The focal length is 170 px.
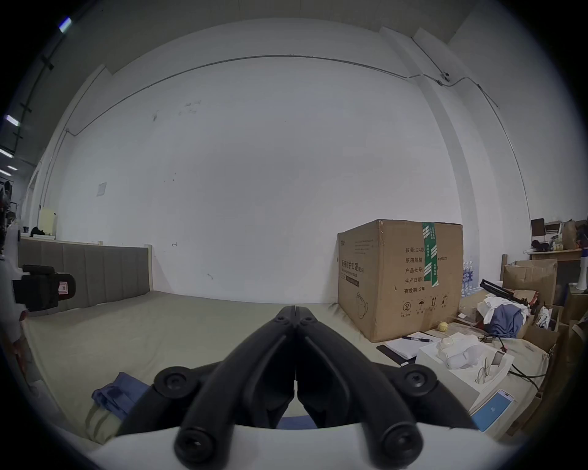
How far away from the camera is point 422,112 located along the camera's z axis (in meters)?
1.335

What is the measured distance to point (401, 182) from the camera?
125.2 centimetres

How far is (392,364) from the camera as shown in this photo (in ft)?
1.300

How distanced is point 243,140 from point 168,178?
0.739m

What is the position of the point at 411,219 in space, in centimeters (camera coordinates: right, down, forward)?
(97.6, -12.8, 122.7)

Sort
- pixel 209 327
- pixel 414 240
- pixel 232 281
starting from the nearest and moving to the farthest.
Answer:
1. pixel 414 240
2. pixel 209 327
3. pixel 232 281

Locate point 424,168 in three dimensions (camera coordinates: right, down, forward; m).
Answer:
(1.246, -0.636, 1.271)

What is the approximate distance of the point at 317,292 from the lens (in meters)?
1.177

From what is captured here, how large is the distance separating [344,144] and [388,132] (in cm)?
51.9

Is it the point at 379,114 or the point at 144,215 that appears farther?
the point at 379,114

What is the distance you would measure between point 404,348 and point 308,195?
108.0cm

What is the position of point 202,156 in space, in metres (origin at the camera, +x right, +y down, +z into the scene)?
(-0.773, -0.667, 1.248)

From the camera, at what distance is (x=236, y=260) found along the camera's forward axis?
1.185 metres

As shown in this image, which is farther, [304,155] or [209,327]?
[304,155]

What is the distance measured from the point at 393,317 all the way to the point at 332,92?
1.903 metres

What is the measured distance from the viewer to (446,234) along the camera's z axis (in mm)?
604

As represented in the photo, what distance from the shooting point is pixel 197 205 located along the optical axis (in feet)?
3.976

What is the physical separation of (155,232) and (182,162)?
2.123 feet

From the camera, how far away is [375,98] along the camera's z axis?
132.8 cm

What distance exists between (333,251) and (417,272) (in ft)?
2.162

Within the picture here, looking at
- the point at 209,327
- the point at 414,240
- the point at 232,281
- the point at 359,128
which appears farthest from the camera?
the point at 359,128

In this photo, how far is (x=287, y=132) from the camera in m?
1.277

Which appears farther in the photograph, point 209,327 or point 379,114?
point 379,114
